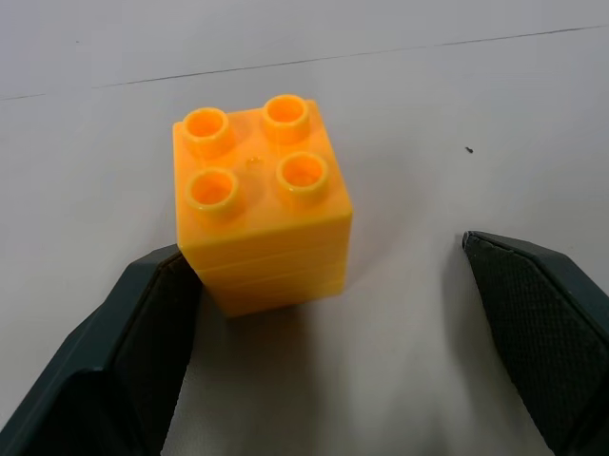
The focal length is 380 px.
**Question:** how long the yellow cube in real life
Give it in meters. Round it. Tell me briefly.
**Answer:** 0.05 meters.

**Question:** What's the minimum gripper opening that fits around the yellow cube in meters? Round it. Tell me briefly.
**Answer:** Just about 0.03 meters.

